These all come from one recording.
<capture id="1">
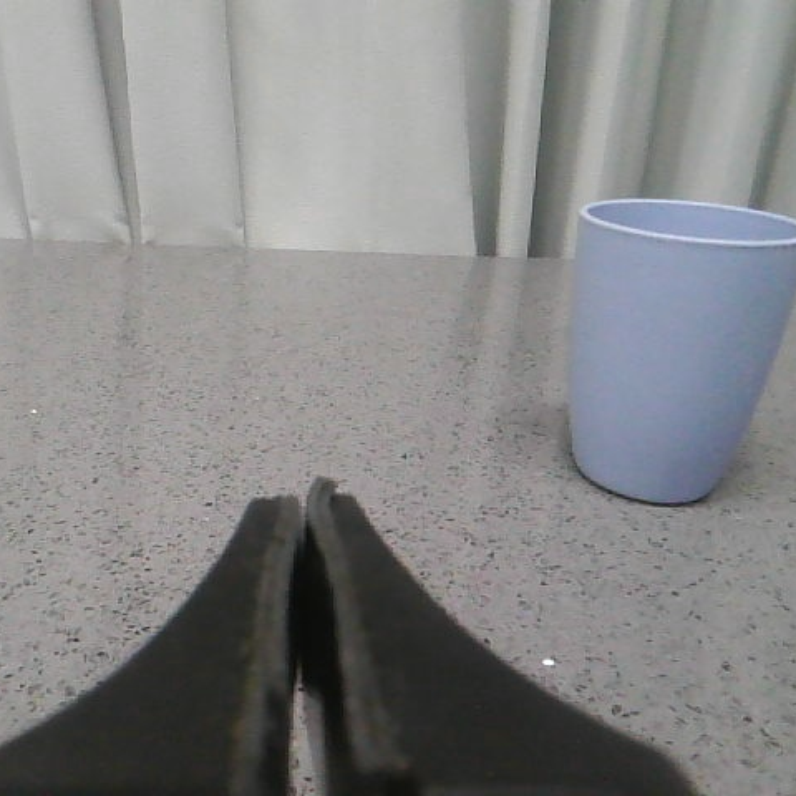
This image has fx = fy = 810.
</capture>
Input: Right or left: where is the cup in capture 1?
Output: Right
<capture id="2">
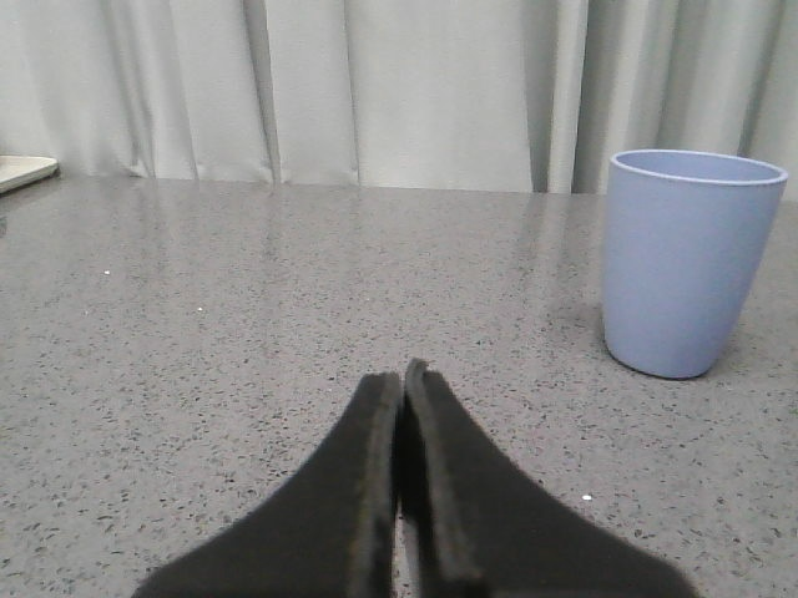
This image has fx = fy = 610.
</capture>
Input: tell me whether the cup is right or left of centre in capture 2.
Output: Right
